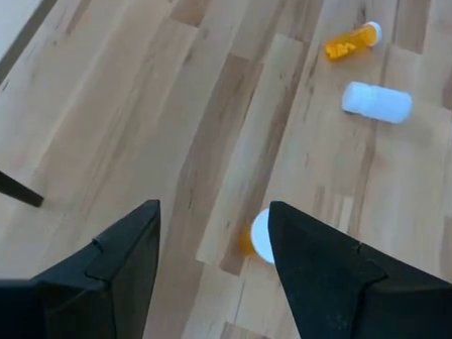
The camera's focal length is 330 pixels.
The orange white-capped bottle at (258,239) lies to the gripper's right.
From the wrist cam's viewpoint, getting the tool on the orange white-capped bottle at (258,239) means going down.
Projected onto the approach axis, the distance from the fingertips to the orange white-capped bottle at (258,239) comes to 119 millimetres.
